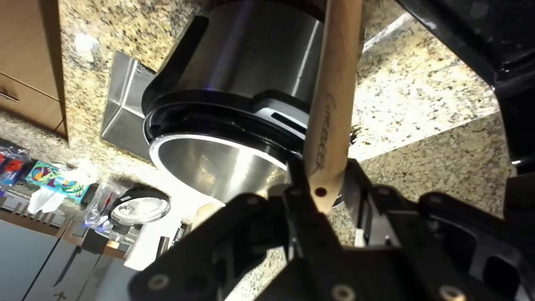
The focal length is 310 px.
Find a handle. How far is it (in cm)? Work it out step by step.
Pixel: (329, 120)
Endpoints: (312, 102), (352, 107)
Size in the image = √((352 − 312)² + (107 − 102)²) = 40 px
True size ≈ 2.0 cm
Depth = focal length × true size ÷ size in the image = 310 × 2.0 ÷ 40 = 15.5 cm
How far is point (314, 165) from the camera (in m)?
0.15
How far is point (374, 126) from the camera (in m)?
0.54
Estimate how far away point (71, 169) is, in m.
1.31
